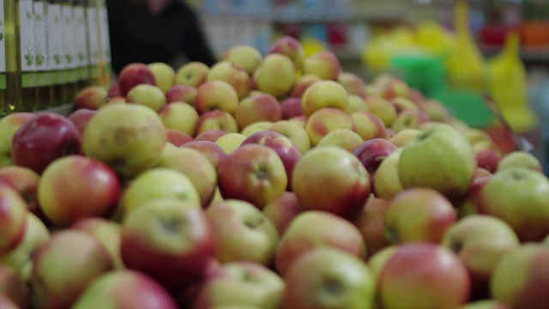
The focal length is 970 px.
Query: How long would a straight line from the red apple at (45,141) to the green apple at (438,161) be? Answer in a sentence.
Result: distance from the red apple at (45,141) to the green apple at (438,161) is roughly 371 millimeters
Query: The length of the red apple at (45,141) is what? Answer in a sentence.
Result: Based on the photo, the length of the red apple at (45,141) is estimated at 67 millimeters.
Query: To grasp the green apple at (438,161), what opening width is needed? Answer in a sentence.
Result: To grasp the green apple at (438,161), the gripper must open about 71 millimeters.
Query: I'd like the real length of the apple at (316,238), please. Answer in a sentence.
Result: Physically, the apple at (316,238) is about 72 millimeters in length.
